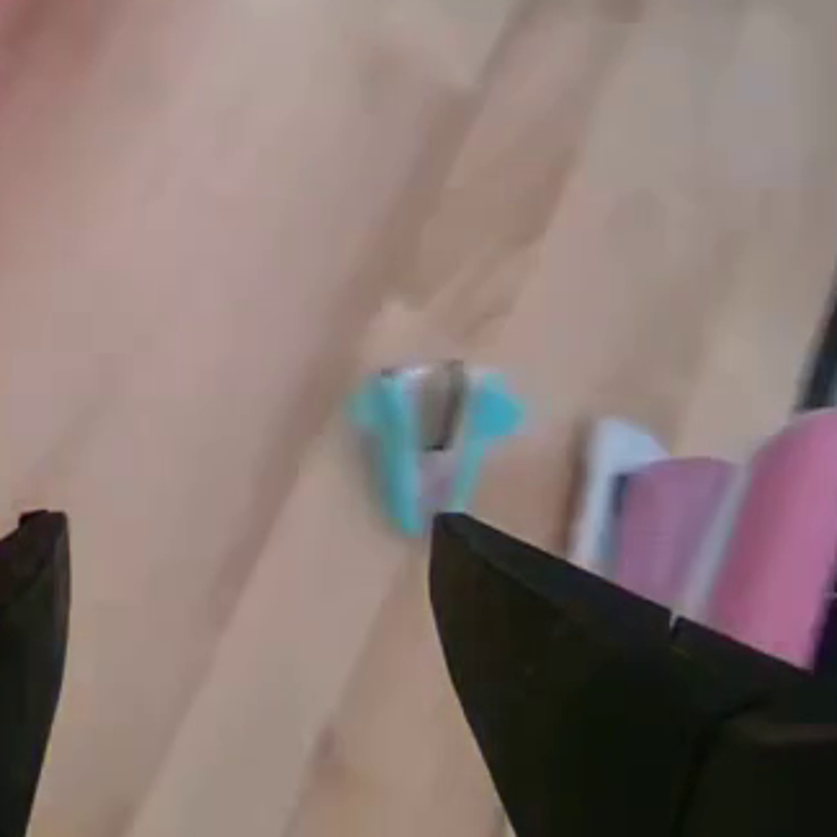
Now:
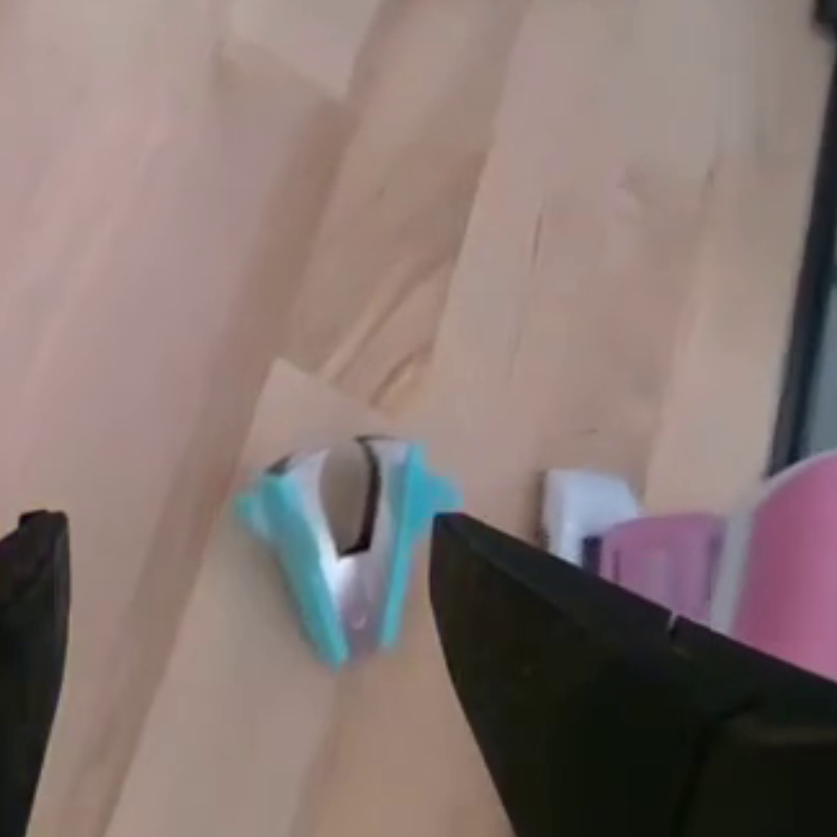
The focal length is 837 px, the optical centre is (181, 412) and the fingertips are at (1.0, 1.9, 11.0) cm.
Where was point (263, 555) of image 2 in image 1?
[362, 444]
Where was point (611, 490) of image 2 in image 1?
[642, 440]
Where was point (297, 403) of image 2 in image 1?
[401, 331]
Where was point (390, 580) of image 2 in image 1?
[460, 475]
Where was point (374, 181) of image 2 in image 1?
[486, 164]
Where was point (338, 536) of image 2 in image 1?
[423, 436]
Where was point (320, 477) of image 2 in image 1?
[415, 390]
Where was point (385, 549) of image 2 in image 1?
[458, 452]
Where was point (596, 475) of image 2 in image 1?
[631, 426]
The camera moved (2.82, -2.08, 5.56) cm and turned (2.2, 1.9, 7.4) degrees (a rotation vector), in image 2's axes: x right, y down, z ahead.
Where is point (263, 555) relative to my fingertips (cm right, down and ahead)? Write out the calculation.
Same point in image 1: (362, 444)
Lens distortion: small
Without the rotation = (362, 444) rotated by (-2.2, -1.9, -7.4) degrees = (338, 454)
Disparity in y = 454 - 555 = -101 px
Pixels from centre = 454 - 412 = 42 px
Depth = (focal length · move down - pixels from centre · move ahead) / disparity = (837 · (-2.08) - 42 · 5.56) / (-101) = (-1740.96 - 233.52) / (-101) = -1974.48 / (-101) = 19.5 cm
Right of the camera = (x - centre x) · depth / focal length = (263 - 181) · 19.5 / 837 = 1.9 cm
Down from the camera = (y - centre y) · depth / focal length = (555 - 412) · 19.5 / 837 = 3.3 cm
From the fingertips = (right, down, depth) - fingertips = (1.9, 3.3, 19.5) - (1.0, 1.9, 11.0) = (0.9, 1.4, 8.5) cm
Between the fingers? no
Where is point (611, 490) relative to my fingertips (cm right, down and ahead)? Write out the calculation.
Same point in image 1: (642, 440)
Lens distortion: small
Without the rotation = (642, 440) rotated by (-2.2, -1.9, -7.4) degrees = (609, 414)
Disparity in y = 414 - 490 = -76 px
Pixels from centre = 414 - 412 = 2 px
Depth = (focal length · move down - pixels from centre · move ahead) / disparity = (837 · (-2.08) - 2 · 5.56) / (-76) = (-1740.96 - 11.12) / (-76) = -1752.08 / (-76) = 23.1 cm
Right of the camera = (x - centre x) · depth / focal length = (611 - 181) · 23.1 / 837 = 11.9 cm
Down from the camera = (y - centre y) · depth / focal length = (490 - 412) · 23.1 / 837 = 2.2 cm
From the fingertips = (right, down, depth) - fingertips = (11.9, 2.2, 23.1) - (1.0, 1.9, 11.0) = (10.9, 0.3, 12.1) cm
Between the fingers? no
